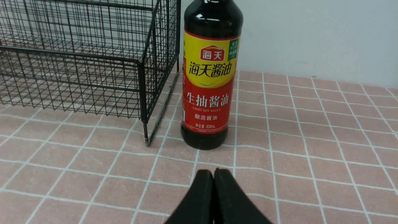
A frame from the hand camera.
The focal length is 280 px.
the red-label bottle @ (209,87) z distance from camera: 0.320 m
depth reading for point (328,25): 0.522 m
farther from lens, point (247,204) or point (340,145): Point (340,145)
